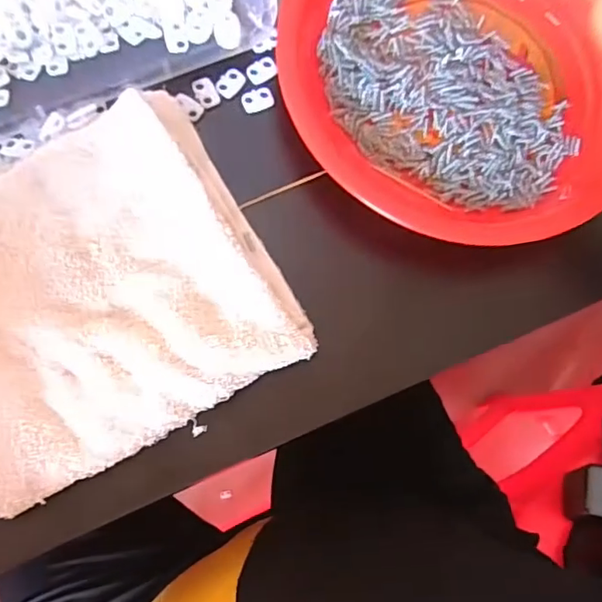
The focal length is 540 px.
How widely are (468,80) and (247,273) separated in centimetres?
19.2

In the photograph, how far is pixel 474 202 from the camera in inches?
13.54

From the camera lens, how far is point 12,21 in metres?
0.349

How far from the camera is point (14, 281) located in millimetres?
299

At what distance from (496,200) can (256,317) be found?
6.56 inches

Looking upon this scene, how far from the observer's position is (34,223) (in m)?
0.311

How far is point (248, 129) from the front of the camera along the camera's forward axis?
0.363 metres

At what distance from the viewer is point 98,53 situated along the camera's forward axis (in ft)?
1.167

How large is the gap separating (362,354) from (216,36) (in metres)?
0.209

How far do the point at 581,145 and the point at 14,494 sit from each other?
1.273ft

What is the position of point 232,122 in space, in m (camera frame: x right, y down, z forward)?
(-0.041, -0.103, 0.362)

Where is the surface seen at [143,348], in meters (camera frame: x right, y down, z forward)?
(-0.081, 0.027, 0.280)

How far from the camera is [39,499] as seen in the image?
261 mm

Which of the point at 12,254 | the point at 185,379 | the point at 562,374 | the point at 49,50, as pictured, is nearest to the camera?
the point at 185,379

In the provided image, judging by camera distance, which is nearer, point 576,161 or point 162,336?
point 162,336

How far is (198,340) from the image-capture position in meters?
0.280

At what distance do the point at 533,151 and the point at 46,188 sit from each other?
0.291 m

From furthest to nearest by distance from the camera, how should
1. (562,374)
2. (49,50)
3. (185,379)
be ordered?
(562,374), (49,50), (185,379)

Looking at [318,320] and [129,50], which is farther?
[129,50]

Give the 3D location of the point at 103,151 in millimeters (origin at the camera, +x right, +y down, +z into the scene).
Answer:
(-110, -78, 328)

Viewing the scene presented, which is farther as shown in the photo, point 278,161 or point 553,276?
point 278,161

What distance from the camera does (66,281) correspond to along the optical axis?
0.983ft

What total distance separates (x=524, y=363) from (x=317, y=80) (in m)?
0.949
